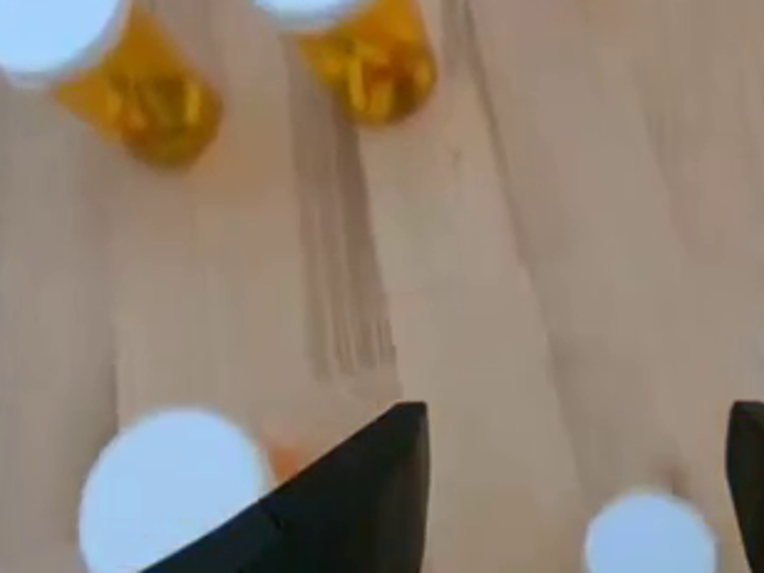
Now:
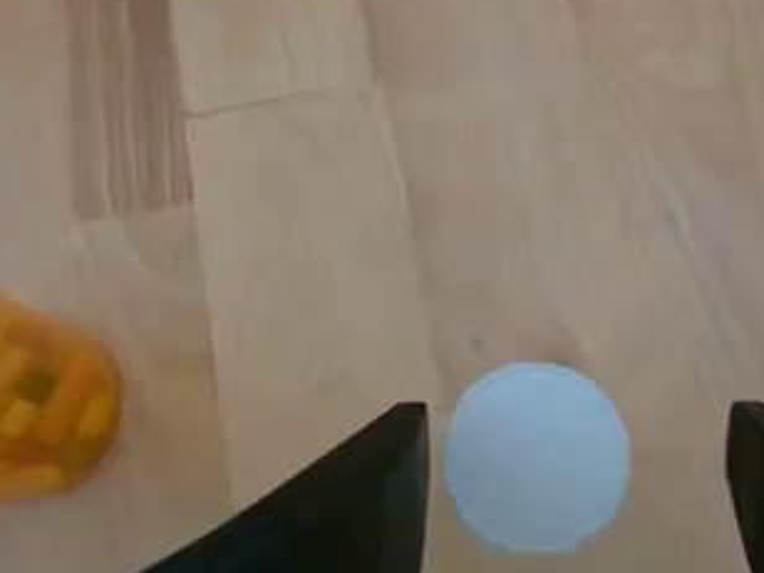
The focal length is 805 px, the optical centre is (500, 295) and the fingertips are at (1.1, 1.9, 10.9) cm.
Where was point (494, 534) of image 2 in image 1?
out of view
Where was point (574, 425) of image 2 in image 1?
[673, 533]
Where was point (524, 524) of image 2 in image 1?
out of view
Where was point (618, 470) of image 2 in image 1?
[703, 567]
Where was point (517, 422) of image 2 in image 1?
[634, 533]
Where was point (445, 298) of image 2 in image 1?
[584, 428]
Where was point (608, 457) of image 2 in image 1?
[696, 558]
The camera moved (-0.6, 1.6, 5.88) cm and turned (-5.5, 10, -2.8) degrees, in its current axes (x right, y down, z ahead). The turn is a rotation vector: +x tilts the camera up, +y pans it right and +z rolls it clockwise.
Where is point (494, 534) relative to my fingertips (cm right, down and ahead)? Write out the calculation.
Same point in image 1: out of view, so can't triangulate
Estimated depth ≈ 11.0 cm
Right of the camera = (x - centre x) × depth / focal length = (494 - 500) × 11.0 / 805 = -0.1 cm
Down from the camera = (y - centre y) × depth / focal length = (534 - 295) × 11.0 / 805 = 3.3 cm
Offset = (right, down, depth) - fingertips = (-0.1, 3.3, 11.0) - (1.1, 1.9, 10.9) = (-1.2, 1.4, 0.1) cm
Is that point where the fingertips would close? maybe
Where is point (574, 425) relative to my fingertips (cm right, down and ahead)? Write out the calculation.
Same point in image 1: (673, 533)
Lens distortion: small
Without the rotation = (673, 533) rotated by (5.5, -10, 2.8) degrees = (518, 451)
Shift in x = 518 - 574 = -56 px
Pixels from centre = 518 - 500 = 18 px
Depth = (focal length × move right - pixels from centre × move ahead) / shift = (805 × (-0.6) - 18 × 5.88) / (-56) = (-483 - 105.84) / (-56) = -588.84 / (-56) = 10.5 cm
Right of the camera = (x - centre x) × depth / focal length = (574 - 500) × 10.5 / 805 = 1.0 cm
Down from the camera = (y - centre y) × depth / focal length = (425 - 295) × 10.5 / 805 = 1.7 cm
Offset = (right, down, depth) - fingertips = (1.0, 1.7, 10.5) - (1.1, 1.9, 10.9) = (-0.1, -0.2, -0.4) cm
Is that point where the fingertips would close? yes
